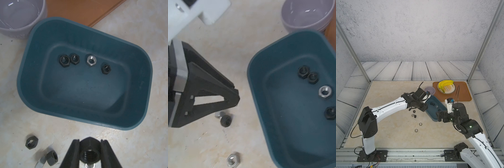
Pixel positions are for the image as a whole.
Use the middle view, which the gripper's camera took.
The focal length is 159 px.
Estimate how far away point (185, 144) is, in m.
0.391
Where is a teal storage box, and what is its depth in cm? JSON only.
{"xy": [310, 133], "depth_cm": 29.8}
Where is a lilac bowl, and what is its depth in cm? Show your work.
Location: (308, 7)
Endpoints: (281, 8), (333, 9)
Size in the image = sqrt((333 - 281)^2 + (9 - 8)^2) = 52 px
Real size ≈ 11.4 cm
Depth = focal length * real size / size in the image = 159 * 11.4 / 52 = 34.9 cm
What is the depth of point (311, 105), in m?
0.316
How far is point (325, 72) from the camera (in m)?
0.329
